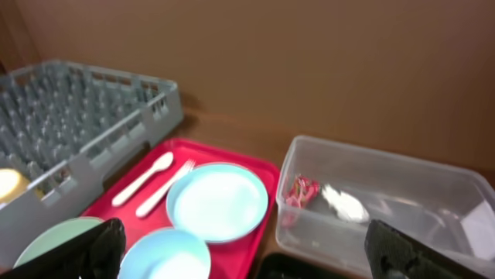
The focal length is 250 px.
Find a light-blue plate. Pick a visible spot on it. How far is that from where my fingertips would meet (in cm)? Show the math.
Where the fingertips would meet: pixel (244, 231), depth: about 9.5 cm
Light-blue plate: pixel (217, 198), depth: about 48.0 cm
Forward = object depth - fingertip depth = 48.0 - 9.5 = 38.5 cm
Right of the fingertips: about -5.2 cm
Down from the fingertips: about 7.8 cm
Straight-line distance = sqrt(forward^2 + right^2 + down^2) = sqrt(38.5^2 + (-5.2)^2 + 7.8^2) = 39.6 cm
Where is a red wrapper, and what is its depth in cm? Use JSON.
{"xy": [305, 190], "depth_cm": 48.9}
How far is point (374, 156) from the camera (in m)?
0.450
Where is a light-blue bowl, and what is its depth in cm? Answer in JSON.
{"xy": [168, 255], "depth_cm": 37.6}
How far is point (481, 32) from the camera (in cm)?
44.8
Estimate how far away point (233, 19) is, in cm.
58.4
